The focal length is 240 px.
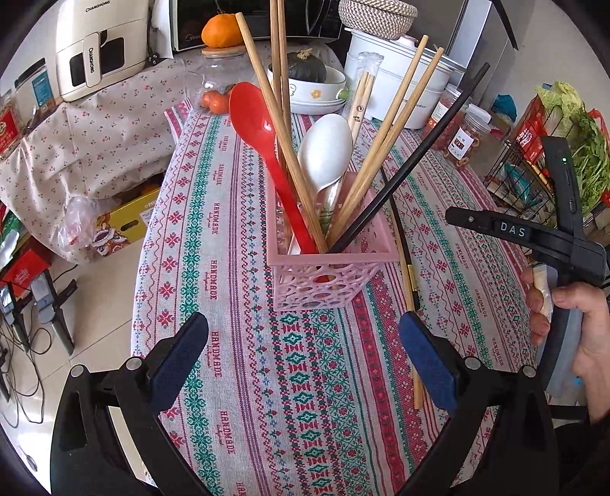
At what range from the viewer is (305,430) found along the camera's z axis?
15.2 cm

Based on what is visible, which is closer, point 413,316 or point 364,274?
point 413,316

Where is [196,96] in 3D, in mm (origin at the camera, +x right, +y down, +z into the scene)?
(-199, -281, 331)

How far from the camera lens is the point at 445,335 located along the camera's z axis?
211mm

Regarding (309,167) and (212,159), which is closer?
(309,167)

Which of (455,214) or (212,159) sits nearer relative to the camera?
(455,214)

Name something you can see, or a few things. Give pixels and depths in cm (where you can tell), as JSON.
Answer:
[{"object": "black chopstick", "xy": [419, 148]}, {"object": "white spoon", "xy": [325, 152], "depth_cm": 14.1}, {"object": "pink perforated utensil holder", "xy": [328, 279], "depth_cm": 15.7}, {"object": "red spoon", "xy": [256, 125], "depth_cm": 12.6}]

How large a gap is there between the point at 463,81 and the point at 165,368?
2.652 feet

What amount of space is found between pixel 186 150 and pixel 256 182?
0.133 meters

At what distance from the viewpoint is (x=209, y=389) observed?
0.521ft

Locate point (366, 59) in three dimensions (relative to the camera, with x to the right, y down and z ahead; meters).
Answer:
(0.043, -0.133, 0.120)

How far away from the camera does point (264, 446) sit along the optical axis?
139 millimetres

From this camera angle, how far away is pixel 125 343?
41.0cm

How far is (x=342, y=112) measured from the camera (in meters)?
0.416

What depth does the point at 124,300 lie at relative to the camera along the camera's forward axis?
0.458 meters

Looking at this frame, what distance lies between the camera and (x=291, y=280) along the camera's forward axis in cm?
15.1

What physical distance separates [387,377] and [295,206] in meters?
0.171

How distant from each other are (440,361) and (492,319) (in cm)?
25.9
